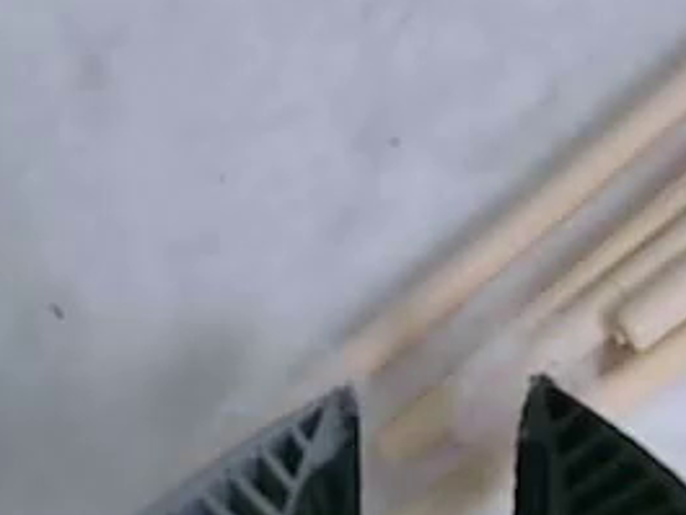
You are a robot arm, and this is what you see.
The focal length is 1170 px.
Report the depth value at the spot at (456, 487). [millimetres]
147 mm
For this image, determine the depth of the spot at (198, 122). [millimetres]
163 mm
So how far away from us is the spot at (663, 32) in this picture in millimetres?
151 mm
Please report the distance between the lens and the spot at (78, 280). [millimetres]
164 mm
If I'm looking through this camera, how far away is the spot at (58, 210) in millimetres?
166 mm
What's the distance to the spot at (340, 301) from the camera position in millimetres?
155 mm
